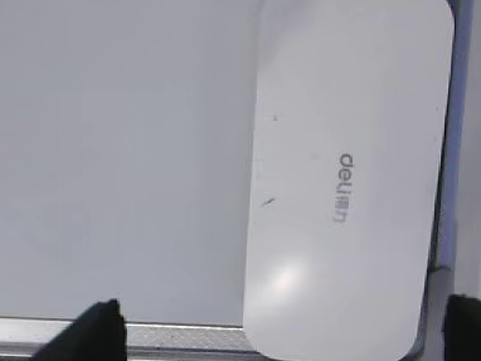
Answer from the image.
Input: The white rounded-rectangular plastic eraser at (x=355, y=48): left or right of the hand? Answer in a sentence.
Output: Compared with the jaws, the white rounded-rectangular plastic eraser at (x=355, y=48) is off to the right.
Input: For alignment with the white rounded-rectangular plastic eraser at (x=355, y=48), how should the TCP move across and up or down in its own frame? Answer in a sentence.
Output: Aligning the claw with the white rounded-rectangular plastic eraser at (x=355, y=48) in the end effector's frame takes 2.6 centimetres to the right and 3.7 centimetres up.
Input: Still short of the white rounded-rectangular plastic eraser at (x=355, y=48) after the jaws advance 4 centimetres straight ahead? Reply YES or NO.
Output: YES
